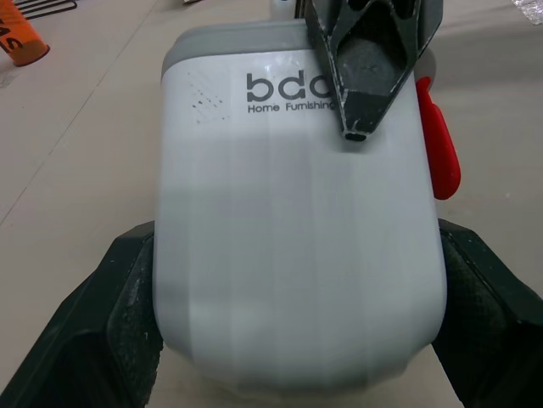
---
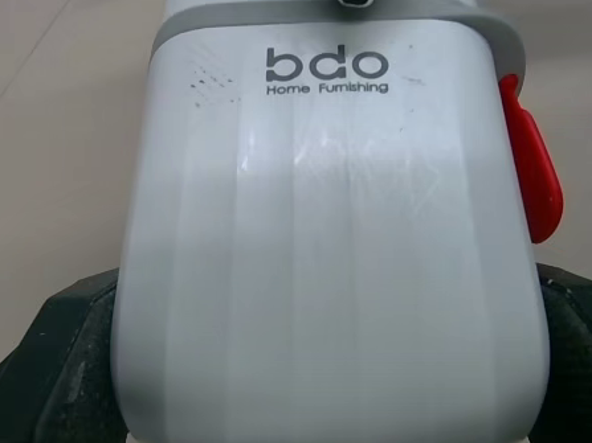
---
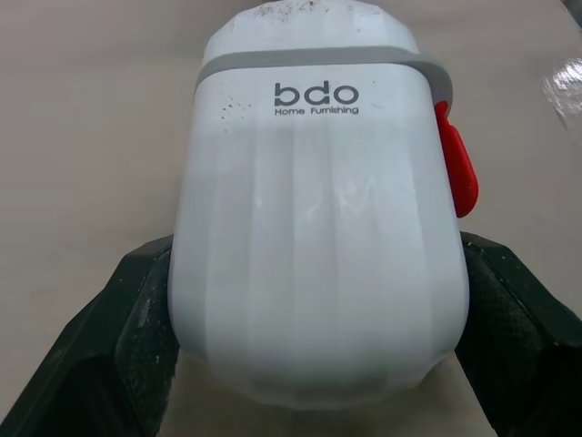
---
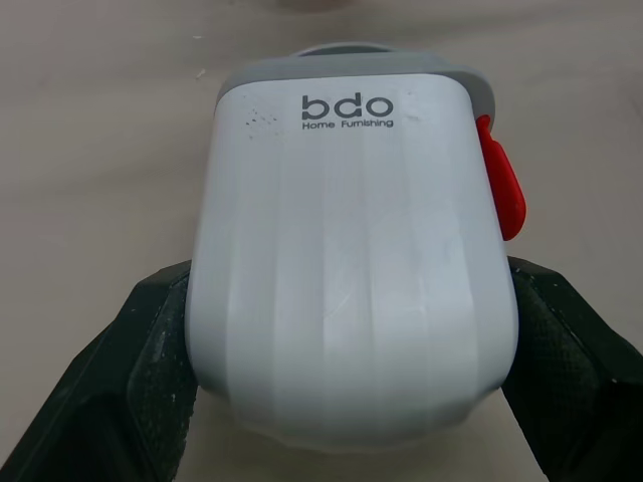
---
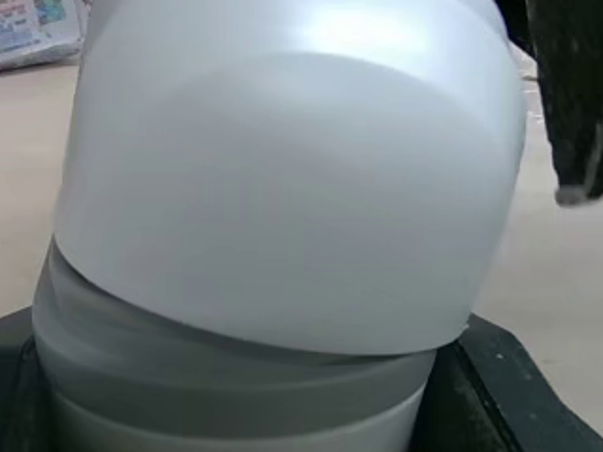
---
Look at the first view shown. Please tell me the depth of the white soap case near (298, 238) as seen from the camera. 6.3 centimetres
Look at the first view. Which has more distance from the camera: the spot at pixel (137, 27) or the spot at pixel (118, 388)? the spot at pixel (137, 27)
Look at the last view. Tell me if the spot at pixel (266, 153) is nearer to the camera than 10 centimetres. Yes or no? yes
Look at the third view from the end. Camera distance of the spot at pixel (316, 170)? 7.3 centimetres
